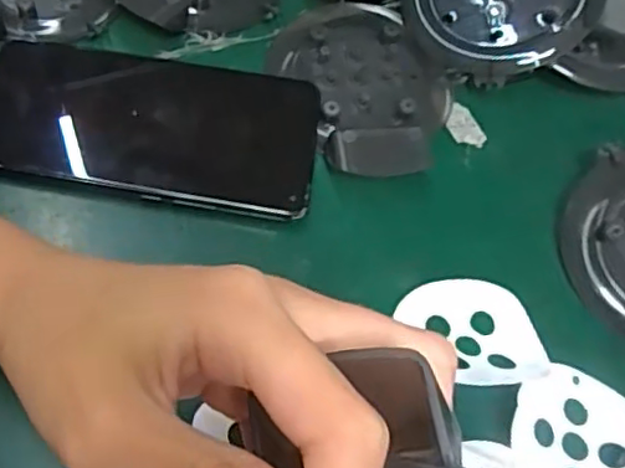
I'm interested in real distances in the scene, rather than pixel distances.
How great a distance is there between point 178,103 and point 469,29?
14.7 centimetres

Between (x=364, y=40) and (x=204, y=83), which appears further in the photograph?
(x=364, y=40)

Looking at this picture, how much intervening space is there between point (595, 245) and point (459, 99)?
90 mm

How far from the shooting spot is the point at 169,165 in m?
0.306

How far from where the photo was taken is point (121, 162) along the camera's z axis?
11.91 inches

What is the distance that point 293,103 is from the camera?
32.6cm

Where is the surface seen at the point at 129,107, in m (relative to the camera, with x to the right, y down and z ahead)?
(-0.085, -0.059, 0.313)

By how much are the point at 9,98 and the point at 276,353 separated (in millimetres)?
217

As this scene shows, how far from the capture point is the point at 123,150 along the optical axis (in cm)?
30.5

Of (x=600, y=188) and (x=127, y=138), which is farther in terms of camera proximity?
(x=600, y=188)

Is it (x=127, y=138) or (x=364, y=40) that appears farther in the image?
(x=364, y=40)

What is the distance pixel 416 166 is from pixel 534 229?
0.220 ft

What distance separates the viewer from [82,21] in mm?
334

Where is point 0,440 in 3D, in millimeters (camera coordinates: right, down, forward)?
(-127, 85, 272)

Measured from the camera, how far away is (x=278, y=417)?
0.149 metres

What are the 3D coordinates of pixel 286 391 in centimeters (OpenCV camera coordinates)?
(-0.6, 3.2, 14.9)

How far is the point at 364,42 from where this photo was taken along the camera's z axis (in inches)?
14.05

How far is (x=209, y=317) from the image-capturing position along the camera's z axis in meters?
0.158

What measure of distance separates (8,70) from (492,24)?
0.769ft

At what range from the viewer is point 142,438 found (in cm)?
14.9

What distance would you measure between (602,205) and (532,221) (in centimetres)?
2.9
